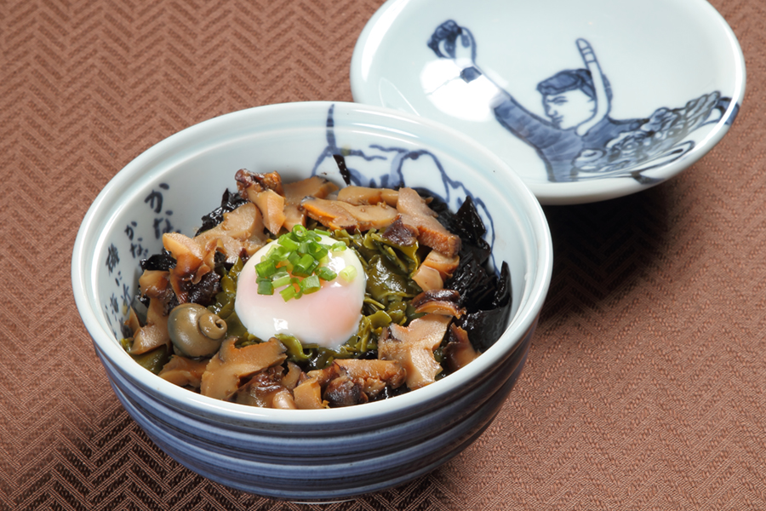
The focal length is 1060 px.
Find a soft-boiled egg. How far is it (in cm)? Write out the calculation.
Location: (305, 310)
Edges: (234, 308), (363, 300)
Apparent span = sqrt((363 - 234)^2 + (308 - 300)^2) = 129 px
Actual span: about 4.3 cm
Depth = focal length * actual span / apparent span = 1060 * 4.3 / 129 = 35.3 cm
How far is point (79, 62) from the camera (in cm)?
51.4
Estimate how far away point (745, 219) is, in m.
0.455
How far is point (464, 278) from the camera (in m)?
0.368
